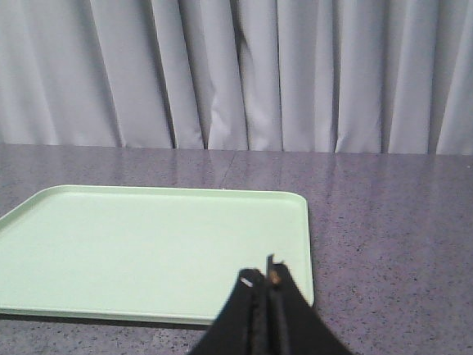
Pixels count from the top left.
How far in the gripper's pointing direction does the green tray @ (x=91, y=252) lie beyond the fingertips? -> 29.1 cm
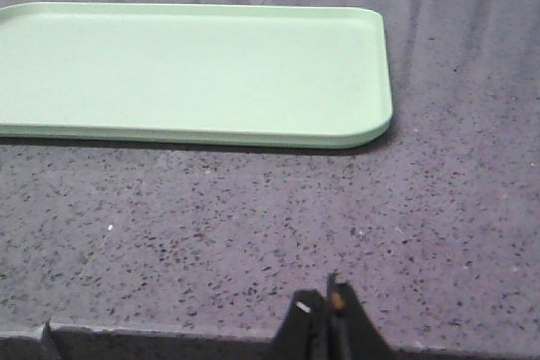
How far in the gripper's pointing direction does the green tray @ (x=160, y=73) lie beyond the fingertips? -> 28.0 cm
